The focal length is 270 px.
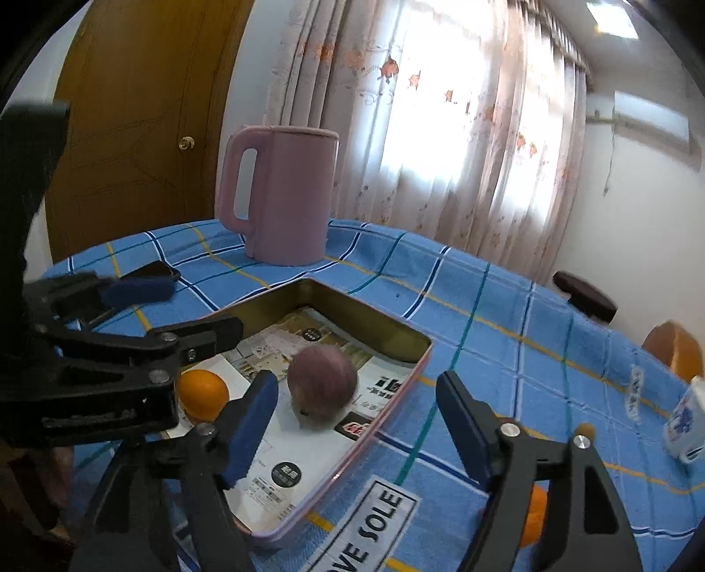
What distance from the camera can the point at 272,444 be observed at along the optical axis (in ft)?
0.51

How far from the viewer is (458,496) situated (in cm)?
13.7

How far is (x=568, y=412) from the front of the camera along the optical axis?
210 millimetres

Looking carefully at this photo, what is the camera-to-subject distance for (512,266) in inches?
70.30

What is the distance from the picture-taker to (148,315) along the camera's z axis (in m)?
0.23

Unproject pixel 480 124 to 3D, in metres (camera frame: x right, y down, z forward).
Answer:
(0.632, -0.903, 1.040)

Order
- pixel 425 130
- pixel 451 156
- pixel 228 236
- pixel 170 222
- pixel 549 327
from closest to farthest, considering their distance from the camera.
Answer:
1. pixel 549 327
2. pixel 228 236
3. pixel 170 222
4. pixel 425 130
5. pixel 451 156

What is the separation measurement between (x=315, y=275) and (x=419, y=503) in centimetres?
32.0

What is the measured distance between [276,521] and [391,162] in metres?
1.19

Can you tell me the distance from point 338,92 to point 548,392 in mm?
1082

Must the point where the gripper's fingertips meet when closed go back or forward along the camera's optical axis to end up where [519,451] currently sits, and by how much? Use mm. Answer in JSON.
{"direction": "back", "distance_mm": 70}

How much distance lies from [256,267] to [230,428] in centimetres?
33.6

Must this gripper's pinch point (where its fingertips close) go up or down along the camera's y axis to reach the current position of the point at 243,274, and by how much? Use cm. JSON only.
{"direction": "up", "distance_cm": 7.6}

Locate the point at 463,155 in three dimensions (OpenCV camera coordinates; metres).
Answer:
(0.549, -0.753, 1.151)

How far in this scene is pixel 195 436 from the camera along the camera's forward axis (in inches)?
2.58

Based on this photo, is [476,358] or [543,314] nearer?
[476,358]

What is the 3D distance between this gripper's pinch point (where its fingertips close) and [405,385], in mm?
53

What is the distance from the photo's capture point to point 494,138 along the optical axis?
1.09m

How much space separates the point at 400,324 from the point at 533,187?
6.427ft

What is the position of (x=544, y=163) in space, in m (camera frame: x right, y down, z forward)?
(1.369, -1.017, 1.407)

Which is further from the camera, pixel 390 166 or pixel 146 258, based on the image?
pixel 390 166

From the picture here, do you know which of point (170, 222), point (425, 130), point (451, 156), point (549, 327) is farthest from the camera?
point (451, 156)

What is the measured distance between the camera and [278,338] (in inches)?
9.93

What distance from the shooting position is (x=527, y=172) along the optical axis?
1.37 metres

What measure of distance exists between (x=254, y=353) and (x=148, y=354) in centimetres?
15.2

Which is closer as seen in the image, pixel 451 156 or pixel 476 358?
pixel 476 358

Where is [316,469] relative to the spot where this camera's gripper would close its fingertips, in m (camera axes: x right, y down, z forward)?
(-0.025, 0.068, 0.016)
